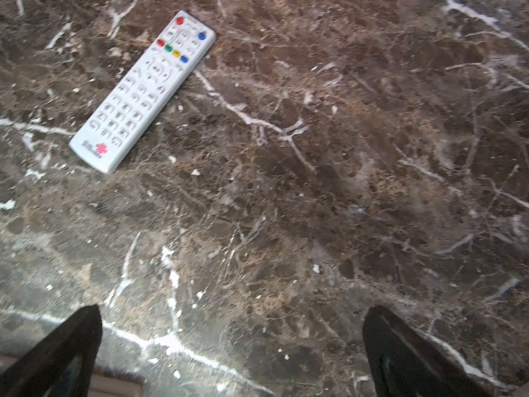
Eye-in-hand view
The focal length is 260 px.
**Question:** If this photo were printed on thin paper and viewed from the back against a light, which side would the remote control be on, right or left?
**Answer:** right

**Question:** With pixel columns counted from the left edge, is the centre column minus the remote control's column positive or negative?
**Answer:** positive

